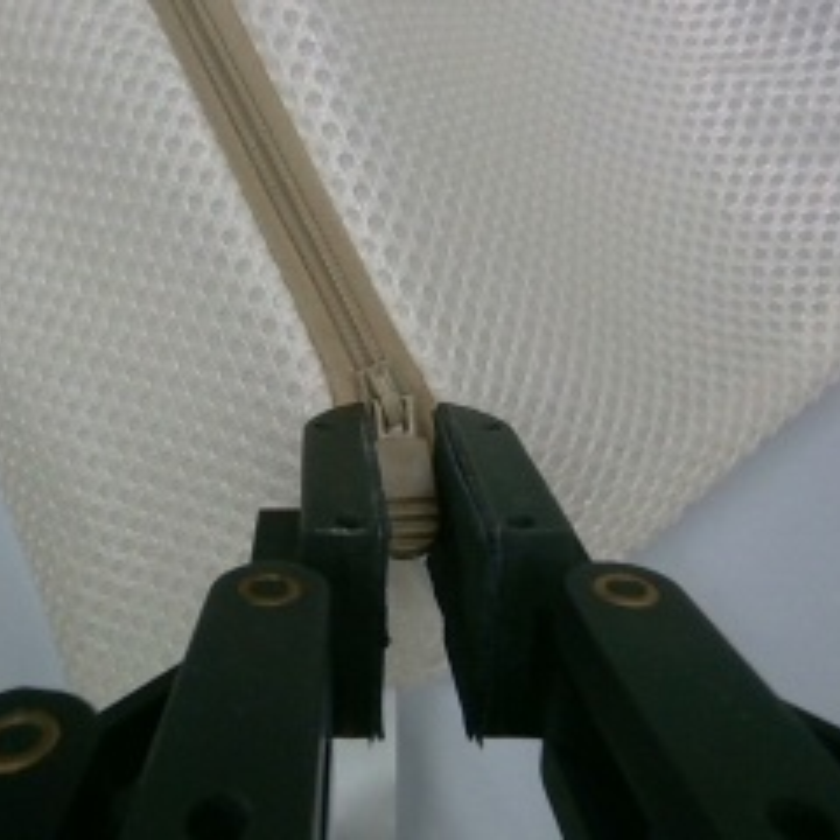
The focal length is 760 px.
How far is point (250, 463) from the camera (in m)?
0.108
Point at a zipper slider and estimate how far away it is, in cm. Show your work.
Pixel: (404, 456)
Edges: (387, 364), (418, 554)
Span in the image = sqrt((418 - 387)^2 + (554 - 364)^2) = 193 px
True span ≈ 2.6 cm
Depth = focal length * true span / span in the image = 760 * 2.6 / 193 = 10.2 cm
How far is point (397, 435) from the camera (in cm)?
9.9
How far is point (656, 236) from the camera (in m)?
0.153
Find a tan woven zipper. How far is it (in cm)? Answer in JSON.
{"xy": [376, 376], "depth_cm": 10.4}
